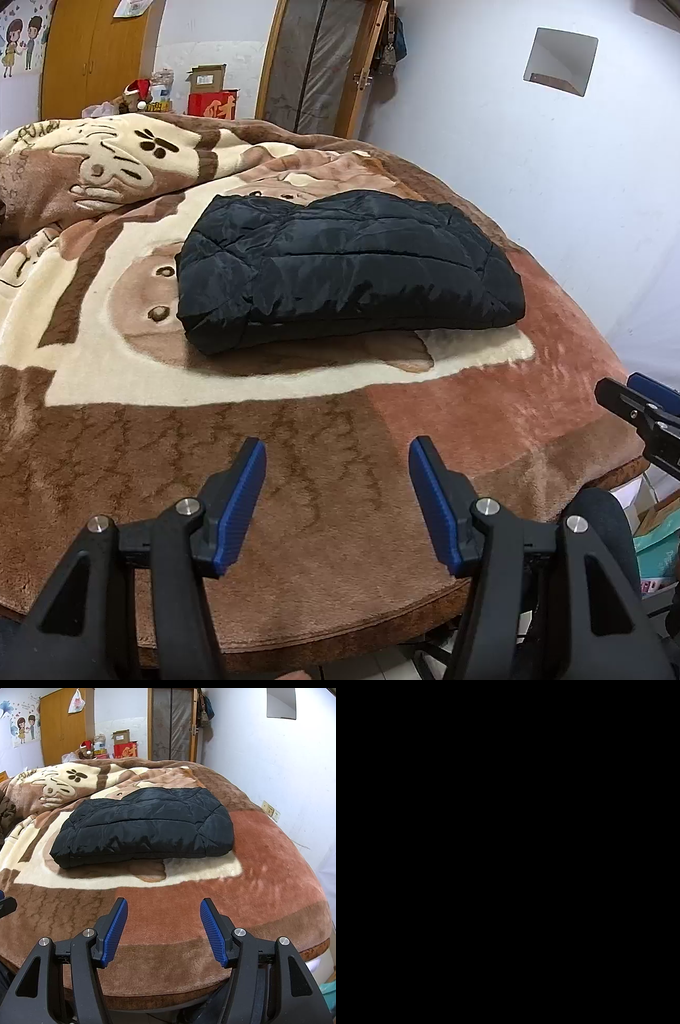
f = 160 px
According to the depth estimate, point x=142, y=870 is 0.400 metres from the camera.
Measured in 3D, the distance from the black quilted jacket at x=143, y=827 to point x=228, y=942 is 0.319 metres.
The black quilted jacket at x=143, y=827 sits 0.356 metres from the camera.
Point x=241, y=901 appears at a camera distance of 0.311 metres.
